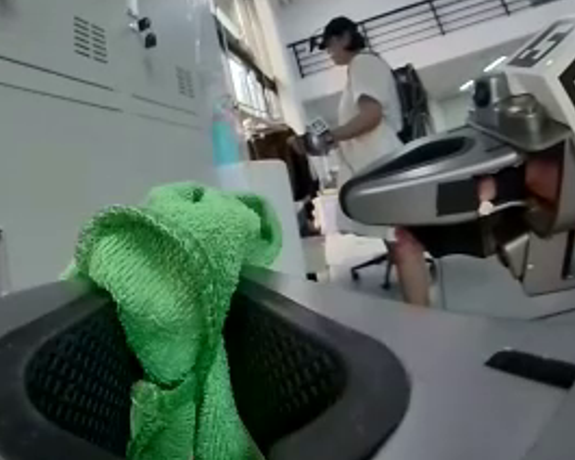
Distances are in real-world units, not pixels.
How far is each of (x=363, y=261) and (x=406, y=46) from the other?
459.6 cm

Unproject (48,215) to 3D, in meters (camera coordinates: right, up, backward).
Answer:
(-0.245, -0.001, -0.292)

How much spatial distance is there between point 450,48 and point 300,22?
2.897 m

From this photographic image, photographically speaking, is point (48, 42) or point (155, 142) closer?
point (48, 42)

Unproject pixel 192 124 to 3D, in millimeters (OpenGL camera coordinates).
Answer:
(-194, 216, -649)

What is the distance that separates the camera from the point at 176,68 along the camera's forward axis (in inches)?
23.68

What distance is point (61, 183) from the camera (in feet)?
1.016

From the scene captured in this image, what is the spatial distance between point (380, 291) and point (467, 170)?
245.8 centimetres

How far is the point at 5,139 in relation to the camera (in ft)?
0.760

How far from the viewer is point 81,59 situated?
330 millimetres

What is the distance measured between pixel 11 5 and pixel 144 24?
0.270m

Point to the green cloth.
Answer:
[174, 283]

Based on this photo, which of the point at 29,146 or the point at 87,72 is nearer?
the point at 29,146

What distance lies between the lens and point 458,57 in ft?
18.333

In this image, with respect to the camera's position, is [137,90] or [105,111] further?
[137,90]

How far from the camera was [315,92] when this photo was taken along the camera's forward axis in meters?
5.965

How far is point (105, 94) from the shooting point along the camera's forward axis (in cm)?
38.0

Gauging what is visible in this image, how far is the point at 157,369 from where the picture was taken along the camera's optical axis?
0.348 feet
